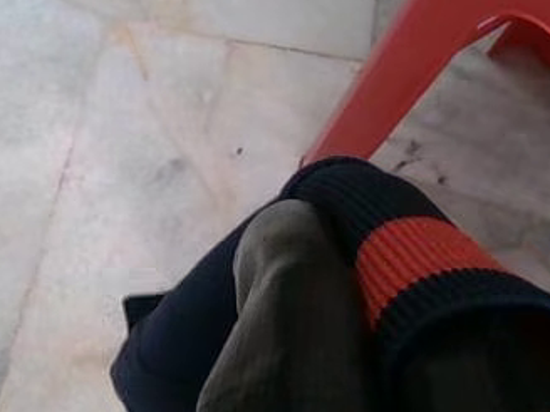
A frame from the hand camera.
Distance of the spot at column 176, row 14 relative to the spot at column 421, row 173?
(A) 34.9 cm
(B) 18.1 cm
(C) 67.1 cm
(A) 34.9 cm
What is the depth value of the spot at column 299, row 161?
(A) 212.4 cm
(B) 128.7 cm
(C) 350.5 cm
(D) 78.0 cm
(D) 78.0 cm
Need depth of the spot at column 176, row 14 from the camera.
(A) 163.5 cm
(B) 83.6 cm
(B) 83.6 cm
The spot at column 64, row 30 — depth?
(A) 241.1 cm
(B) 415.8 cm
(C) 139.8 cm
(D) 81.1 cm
(D) 81.1 cm
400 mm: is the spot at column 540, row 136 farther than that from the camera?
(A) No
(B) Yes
(B) Yes
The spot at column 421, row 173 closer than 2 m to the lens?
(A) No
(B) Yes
(B) Yes
